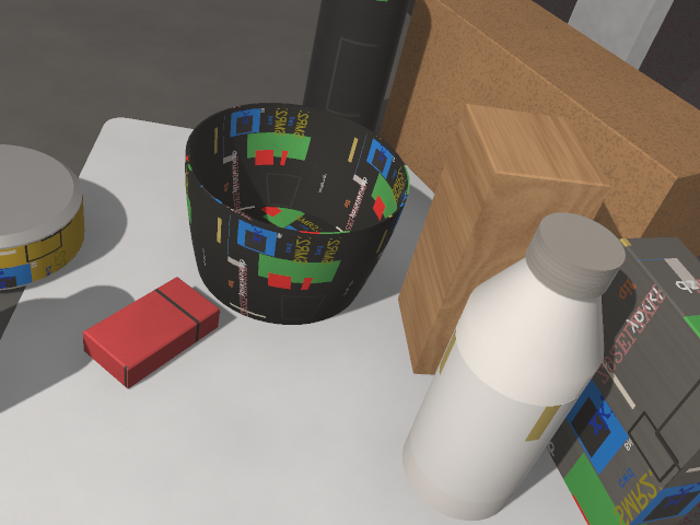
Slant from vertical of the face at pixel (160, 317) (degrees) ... 90°
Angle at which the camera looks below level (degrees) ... 40°
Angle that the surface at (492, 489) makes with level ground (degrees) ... 90°
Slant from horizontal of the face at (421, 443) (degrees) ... 90°
